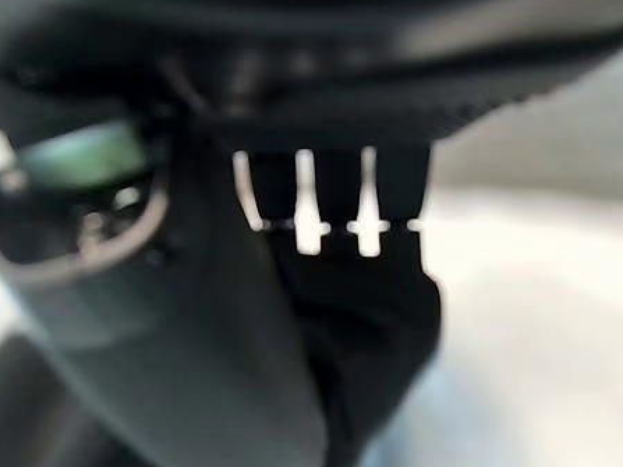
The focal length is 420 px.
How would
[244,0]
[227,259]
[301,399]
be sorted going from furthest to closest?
1. [301,399]
2. [227,259]
3. [244,0]

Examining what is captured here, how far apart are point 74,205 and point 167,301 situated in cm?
1.8

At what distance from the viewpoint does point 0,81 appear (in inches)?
2.28

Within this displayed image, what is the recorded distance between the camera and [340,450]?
0.366ft

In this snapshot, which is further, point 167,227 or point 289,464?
point 289,464

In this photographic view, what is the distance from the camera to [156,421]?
0.073 m

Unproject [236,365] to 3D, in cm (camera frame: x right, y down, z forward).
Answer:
(-1.2, 2.2, 7.2)

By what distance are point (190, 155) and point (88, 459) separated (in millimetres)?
100

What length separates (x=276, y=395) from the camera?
8.1 cm

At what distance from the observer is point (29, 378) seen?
148mm

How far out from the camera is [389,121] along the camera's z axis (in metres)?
0.067

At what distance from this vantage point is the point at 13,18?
5.0 centimetres

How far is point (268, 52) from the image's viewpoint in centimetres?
5.1

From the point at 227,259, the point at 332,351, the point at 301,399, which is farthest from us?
the point at 332,351

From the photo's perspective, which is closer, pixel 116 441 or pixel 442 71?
pixel 442 71

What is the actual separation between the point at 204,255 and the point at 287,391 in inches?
1.44

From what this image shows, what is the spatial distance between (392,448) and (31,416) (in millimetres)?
131

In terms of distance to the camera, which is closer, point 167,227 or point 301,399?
point 167,227

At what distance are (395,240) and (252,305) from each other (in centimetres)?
6.1

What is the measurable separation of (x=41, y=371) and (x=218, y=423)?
0.339 ft

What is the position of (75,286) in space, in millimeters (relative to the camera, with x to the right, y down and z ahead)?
(-30, 7, 56)

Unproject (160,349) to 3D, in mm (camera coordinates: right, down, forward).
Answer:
(-22, 17, 64)

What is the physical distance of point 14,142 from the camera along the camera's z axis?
2.44 inches
